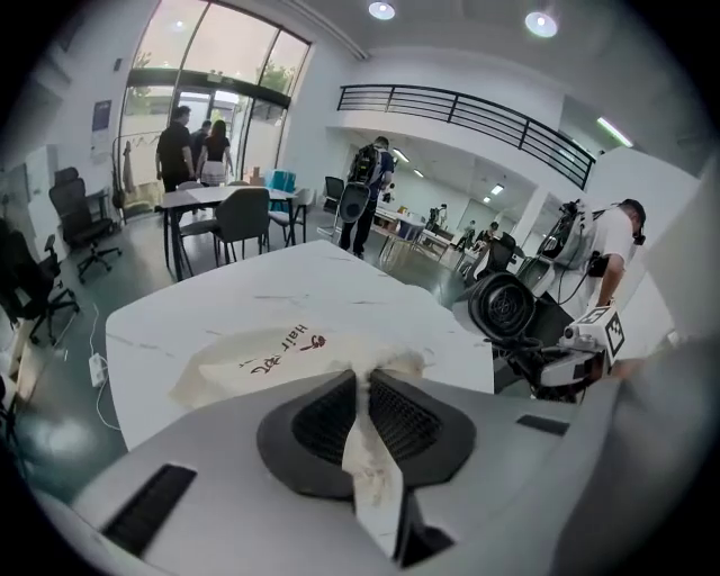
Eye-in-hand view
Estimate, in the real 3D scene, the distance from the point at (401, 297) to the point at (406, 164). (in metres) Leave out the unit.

6.04

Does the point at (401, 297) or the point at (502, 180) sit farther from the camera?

point at (502, 180)

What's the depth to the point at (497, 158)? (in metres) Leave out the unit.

2.29

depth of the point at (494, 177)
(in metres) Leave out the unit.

3.15

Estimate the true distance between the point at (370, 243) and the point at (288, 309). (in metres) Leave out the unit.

3.08

